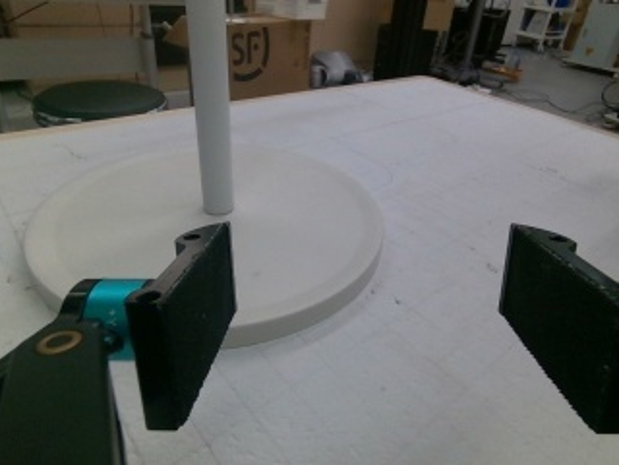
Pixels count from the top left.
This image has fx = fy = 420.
1. Estimate the camera's range to the spot at pixel (565, 440).
0.163 meters
2. What's the z-distance of the spot at pixel (513, 61) from the camera?
3.659 meters
3. Is the spot at pixel (422, 210) nearer than 0.17 meters to the camera or not?
no
4. please estimate depth for the spot at pixel (345, 231)
0.260 meters
5. Please report the distance between the lens and the spot at pixel (262, 219).
0.265 meters
6. distance from camera to the spot at pixel (561, 84)?
3.301 meters
7. How far away does the spot at pixel (240, 210) sit from the point where this was shot?
0.273 meters
8. Between the spot at pixel (513, 61) and the spot at pixel (262, 219), how far is it?
4.160 meters
